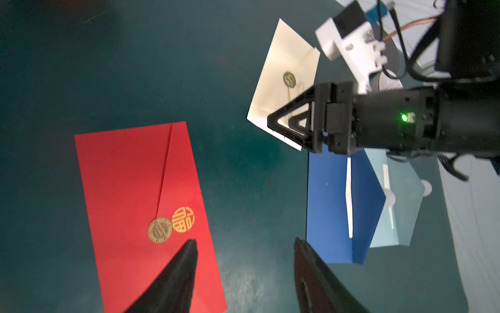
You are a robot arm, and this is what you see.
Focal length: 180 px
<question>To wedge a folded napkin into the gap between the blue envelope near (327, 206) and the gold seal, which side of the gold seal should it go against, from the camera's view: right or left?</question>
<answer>right</answer>
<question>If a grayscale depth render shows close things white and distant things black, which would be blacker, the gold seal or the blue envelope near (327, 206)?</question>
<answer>the blue envelope</answer>
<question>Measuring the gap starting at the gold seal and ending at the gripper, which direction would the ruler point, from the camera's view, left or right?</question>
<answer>right</answer>
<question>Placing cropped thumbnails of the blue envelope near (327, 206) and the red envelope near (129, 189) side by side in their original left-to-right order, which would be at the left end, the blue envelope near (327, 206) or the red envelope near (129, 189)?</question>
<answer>the red envelope</answer>
